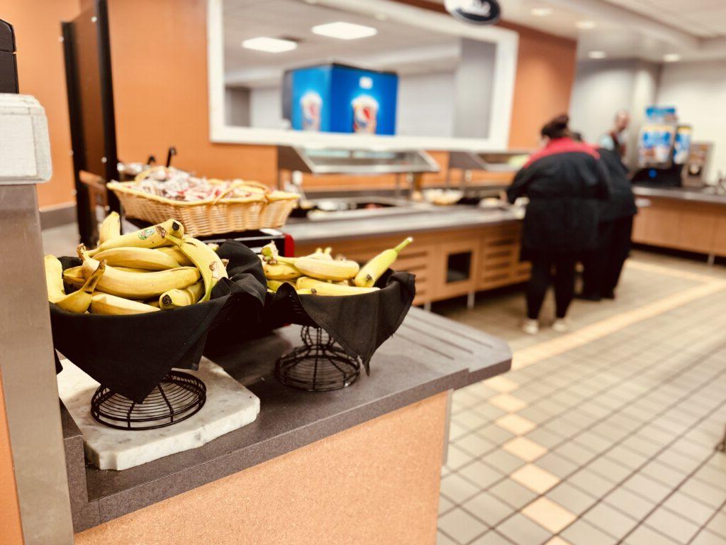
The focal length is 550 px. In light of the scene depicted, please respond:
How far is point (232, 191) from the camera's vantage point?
1.76 m

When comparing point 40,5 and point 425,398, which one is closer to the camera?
point 425,398

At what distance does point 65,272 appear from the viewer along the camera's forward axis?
1.06 m

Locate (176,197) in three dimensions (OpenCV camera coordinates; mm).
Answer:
(-581, -233, 1708)

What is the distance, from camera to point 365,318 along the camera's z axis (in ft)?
3.79

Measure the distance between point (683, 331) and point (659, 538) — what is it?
317cm

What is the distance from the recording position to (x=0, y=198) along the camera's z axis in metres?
0.74

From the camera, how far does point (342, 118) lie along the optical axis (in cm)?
745

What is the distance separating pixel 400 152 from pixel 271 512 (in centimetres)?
408

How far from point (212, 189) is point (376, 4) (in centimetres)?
405

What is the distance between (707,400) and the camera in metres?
3.57

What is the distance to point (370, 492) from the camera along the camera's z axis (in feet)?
4.72

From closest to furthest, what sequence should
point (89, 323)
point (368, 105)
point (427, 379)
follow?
1. point (89, 323)
2. point (427, 379)
3. point (368, 105)

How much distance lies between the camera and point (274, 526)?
4.12 feet

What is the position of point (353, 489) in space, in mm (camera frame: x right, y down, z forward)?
(-24, 552, 1396)

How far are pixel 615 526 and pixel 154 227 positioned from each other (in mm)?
2252

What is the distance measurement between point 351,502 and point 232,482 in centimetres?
38

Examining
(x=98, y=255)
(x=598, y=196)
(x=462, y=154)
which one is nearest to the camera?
(x=98, y=255)

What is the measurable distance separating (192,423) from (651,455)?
267cm

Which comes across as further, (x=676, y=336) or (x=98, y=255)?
(x=676, y=336)

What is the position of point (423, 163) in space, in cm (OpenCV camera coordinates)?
(55, -98, 493)

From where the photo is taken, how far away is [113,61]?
3.88 m

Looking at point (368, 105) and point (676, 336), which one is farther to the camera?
point (368, 105)
